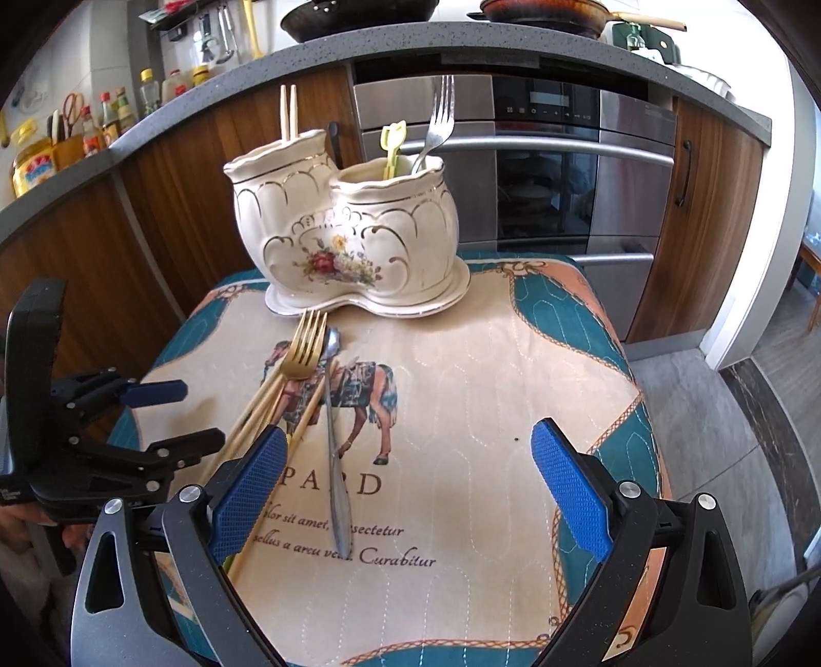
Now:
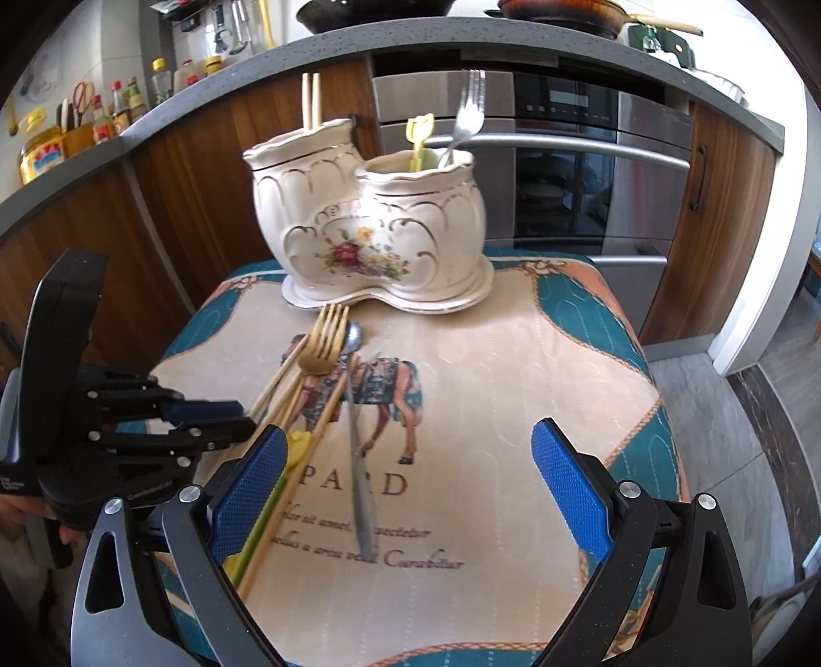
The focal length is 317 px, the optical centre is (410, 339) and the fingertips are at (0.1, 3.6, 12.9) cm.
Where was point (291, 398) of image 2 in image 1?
[272, 403]
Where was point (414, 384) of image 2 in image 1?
[390, 387]
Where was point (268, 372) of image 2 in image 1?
[253, 379]
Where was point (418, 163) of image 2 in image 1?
[391, 171]
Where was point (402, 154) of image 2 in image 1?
[376, 162]
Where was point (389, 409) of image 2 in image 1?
[366, 411]
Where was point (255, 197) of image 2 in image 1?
[236, 209]
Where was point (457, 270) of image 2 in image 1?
[431, 274]
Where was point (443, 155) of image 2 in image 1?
[415, 161]
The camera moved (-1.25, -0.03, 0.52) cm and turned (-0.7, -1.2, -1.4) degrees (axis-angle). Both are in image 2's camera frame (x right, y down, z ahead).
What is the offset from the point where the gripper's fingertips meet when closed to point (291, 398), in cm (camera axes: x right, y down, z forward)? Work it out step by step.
Match in image 1: (272, 403)
Lens distortion: too large to triangulate
Depth ≈ 20.5 cm
Right of the camera ≈ -8.2 cm
Down from the camera ≈ 4.1 cm
From the fingertips = (right, down, depth) - fingertips = (-8.2, 4.1, 20.5) - (0.1, 3.6, 12.9) = (-8.3, 0.5, 7.6) cm
Between the fingers? no
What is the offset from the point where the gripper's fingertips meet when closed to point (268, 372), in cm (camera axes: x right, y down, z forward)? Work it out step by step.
Match in image 1: (253, 379)
Lens distortion: small
Without the rotation = (253, 379) rotated by (0.7, 1.2, 1.4) degrees = (261, 371)
Parallax in x = 261 - 268 = -7 px, too small to triangulate
Depth ≈ 22.7 cm
Right of the camera ≈ -11.0 cm
Down from the camera ≈ 2.6 cm
From the fingertips = (right, down, depth) - fingertips = (-11.0, 2.6, 22.7) - (0.1, 3.6, 12.9) = (-11.1, -1.0, 9.8) cm
Between the fingers? no
